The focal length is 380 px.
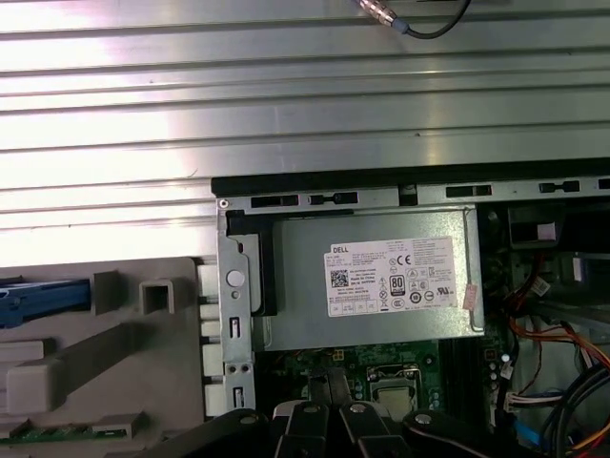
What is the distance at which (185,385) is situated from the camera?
0.367 meters

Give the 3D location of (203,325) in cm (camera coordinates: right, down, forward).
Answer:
(-10.2, 9.2, 37.5)

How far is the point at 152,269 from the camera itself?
0.372 metres

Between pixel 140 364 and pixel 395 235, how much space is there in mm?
288

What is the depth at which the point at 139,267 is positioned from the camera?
372 mm

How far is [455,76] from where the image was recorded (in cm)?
39.2

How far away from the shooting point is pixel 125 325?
1.182 ft

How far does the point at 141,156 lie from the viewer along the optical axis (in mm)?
380

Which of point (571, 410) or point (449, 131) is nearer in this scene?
point (571, 410)

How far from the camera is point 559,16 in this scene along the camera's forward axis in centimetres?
39.6

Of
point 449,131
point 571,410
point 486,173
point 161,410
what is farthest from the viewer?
point 449,131

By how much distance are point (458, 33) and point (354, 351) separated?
34.4cm

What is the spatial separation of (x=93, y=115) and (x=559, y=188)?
40.9 centimetres

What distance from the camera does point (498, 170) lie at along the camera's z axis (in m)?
0.215

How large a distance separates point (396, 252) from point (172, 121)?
0.277 m

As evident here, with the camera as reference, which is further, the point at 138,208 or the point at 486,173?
the point at 138,208

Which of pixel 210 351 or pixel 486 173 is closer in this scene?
pixel 486 173

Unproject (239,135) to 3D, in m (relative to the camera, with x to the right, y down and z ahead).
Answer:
(-0.067, -0.099, 0.383)

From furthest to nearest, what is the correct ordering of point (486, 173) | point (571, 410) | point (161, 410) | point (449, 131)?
1. point (449, 131)
2. point (161, 410)
3. point (571, 410)
4. point (486, 173)

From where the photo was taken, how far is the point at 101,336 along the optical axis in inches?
12.38

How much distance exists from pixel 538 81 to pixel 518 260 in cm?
19.8

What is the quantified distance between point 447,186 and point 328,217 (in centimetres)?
7.0

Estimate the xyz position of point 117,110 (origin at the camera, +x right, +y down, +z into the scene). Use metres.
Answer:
(-0.191, -0.126, 0.381)
